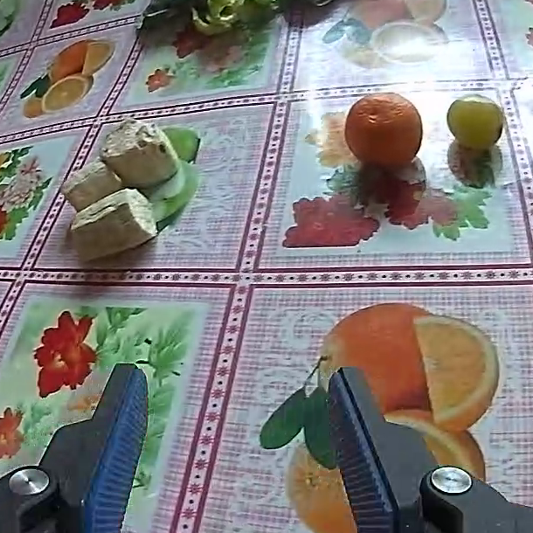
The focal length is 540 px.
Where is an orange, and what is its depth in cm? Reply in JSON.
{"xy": [380, 126], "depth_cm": 22.2}
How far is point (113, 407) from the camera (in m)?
0.100
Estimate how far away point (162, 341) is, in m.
0.218
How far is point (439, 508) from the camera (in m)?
0.072
